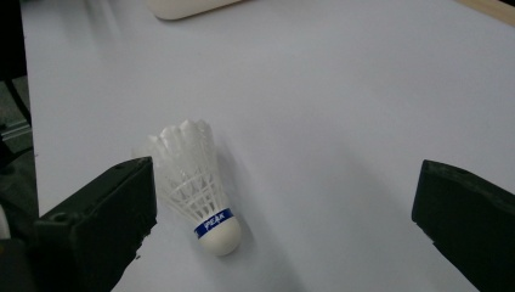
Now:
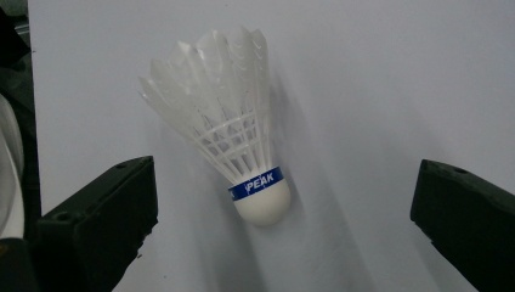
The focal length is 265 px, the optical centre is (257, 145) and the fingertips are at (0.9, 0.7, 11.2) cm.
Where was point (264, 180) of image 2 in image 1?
[217, 218]
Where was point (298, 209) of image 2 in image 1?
[250, 241]
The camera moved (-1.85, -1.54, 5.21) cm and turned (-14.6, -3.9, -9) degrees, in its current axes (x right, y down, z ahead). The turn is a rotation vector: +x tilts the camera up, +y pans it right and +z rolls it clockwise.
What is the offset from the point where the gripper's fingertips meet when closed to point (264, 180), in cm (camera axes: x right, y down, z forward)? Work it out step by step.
In image 1: (217, 218)
Lens distortion: small
Without the rotation = (217, 218) rotated by (14.6, 3.9, 9) degrees = (231, 143)
Parallax in y = 143 - 180 = -37 px
Pixels from centre = 143 - 145 = -2 px
Depth = (focal length · move down - pixels from centre · move ahead) / parallax = (265 · (-1.54) - (-2) · 5.21) / (-37) = (-408.1 - (-10.42)) / (-37) = -397.68 / (-37) = 10.7 cm
Right of the camera = (x - centre x) · depth / focal length = (264 - 257) · 10.7 / 265 = 0.3 cm
Down from the camera = (y - centre y) · depth / focal length = (180 - 145) · 10.7 / 265 = 1.4 cm
Offset = (right, down, depth) - fingertips = (0.3, 1.4, 10.7) - (0.9, 0.7, 11.2) = (-0.6, 0.7, -0.5) cm
Between the fingers? yes
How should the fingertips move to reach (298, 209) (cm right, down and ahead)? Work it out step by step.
In image 1: (250, 241)
Lens distortion: small
Without the rotation = (250, 241) rotated by (14.6, 3.9, 9) degrees = (259, 169)
Parallax in y = 169 - 209 = -40 px
Pixels from centre = 169 - 145 = 24 px
Depth = (focal length · move down - pixels from centre · move ahead) / parallax = (265 · (-1.54) - 24 · 5.21) / (-40) = (-408.1 - 125.04) / (-40) = -533.14 / (-40) = 13.3 cm
Right of the camera = (x - centre x) · depth / focal length = (298 - 257) · 13.3 / 265 = 2.1 cm
Down from the camera = (y - centre y) · depth / focal length = (209 - 145) · 13.3 / 265 = 3.2 cm
Offset = (right, down, depth) - fingertips = (2.1, 3.2, 13.3) - (0.9, 0.7, 11.2) = (1.2, 2.5, 2.1) cm
Between the fingers? no
